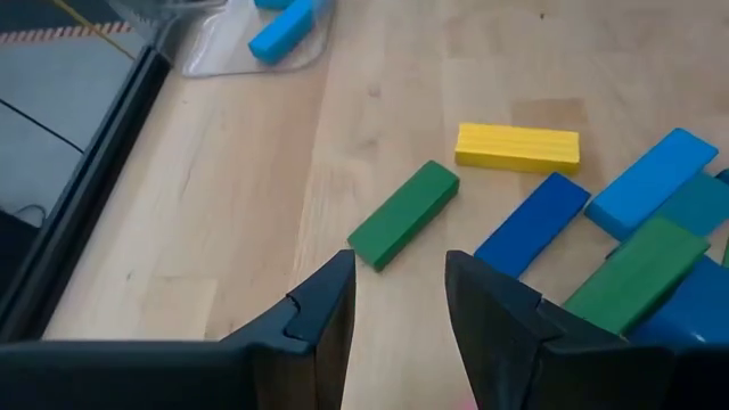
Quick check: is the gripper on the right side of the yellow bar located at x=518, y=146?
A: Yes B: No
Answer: B
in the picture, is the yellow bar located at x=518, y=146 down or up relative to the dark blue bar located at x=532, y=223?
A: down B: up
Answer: B
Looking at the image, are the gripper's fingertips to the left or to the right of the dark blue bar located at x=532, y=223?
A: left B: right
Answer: A
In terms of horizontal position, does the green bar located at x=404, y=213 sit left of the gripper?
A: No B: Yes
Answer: A
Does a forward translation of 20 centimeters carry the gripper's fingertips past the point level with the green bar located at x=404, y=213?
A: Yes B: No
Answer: A
